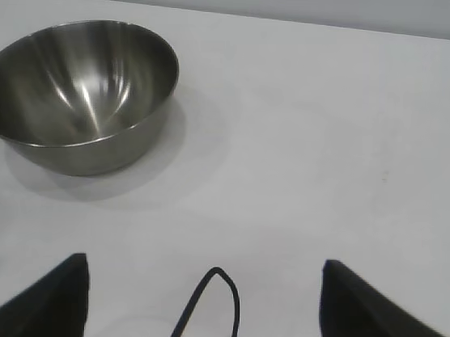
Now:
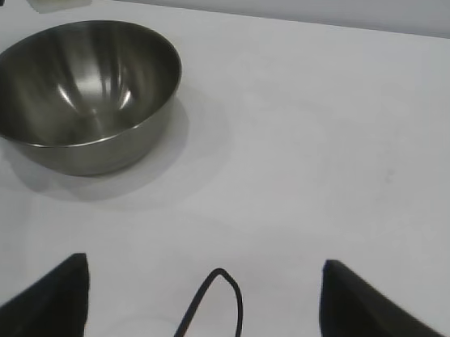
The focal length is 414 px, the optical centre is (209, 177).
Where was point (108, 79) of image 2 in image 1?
[105, 79]
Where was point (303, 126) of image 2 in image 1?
[300, 126]
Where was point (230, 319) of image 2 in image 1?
[227, 318]
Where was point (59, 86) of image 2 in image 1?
[56, 86]
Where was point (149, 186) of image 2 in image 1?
[146, 186]
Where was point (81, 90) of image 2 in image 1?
[78, 90]
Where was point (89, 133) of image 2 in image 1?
[86, 133]
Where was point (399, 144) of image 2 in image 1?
[395, 144]
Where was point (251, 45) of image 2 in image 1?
[248, 45]
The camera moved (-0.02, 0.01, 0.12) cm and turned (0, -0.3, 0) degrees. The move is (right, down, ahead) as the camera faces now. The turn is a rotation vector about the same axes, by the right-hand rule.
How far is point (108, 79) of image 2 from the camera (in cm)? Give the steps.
In image 1: (105, 79)
Lens distortion: small
Corrected for the turn = (105, 79) rotated by (0, 0.3, 0) degrees = (107, 79)
Disparity in x = 107 - 108 = -1 px, too small to triangulate
Depth ≈ 53.1 cm
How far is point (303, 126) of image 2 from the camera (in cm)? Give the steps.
In image 1: (300, 126)
Lens distortion: small
Corrected for the turn = (300, 126) rotated by (0, 0.3, 0) degrees = (302, 126)
Disparity in x = 302 - 303 = -1 px, too small to triangulate
Depth ≈ 51.8 cm
